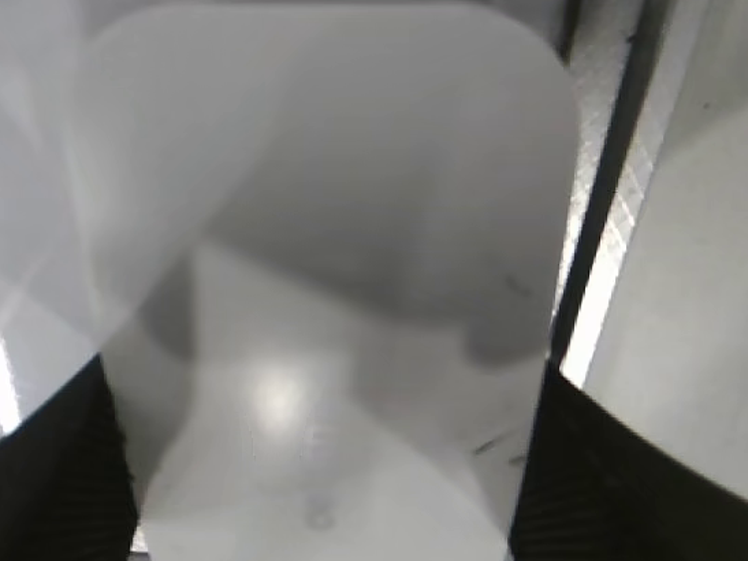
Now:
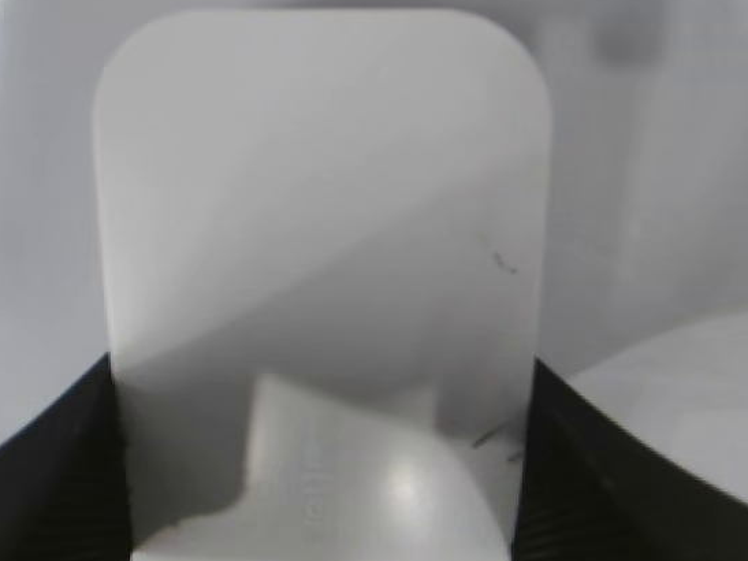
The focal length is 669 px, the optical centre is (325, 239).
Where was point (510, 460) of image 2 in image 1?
moved
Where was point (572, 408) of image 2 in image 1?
on the gripper
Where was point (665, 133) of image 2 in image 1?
out of view
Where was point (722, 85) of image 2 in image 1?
out of view
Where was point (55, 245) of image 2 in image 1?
out of view
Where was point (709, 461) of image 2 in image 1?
out of view
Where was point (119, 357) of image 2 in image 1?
moved
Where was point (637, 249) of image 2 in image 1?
out of view
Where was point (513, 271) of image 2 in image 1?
moved
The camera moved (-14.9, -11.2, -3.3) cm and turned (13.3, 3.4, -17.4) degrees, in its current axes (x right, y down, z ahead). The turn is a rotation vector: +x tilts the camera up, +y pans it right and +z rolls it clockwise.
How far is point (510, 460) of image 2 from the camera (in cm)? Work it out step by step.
In image 1: it moved, so can't triangulate
Depth by eye ≈ 9.9 cm
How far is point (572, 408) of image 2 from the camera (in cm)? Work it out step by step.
In image 1: it moves with the camera, so can't triangulate
Depth by eye ≈ 9.2 cm
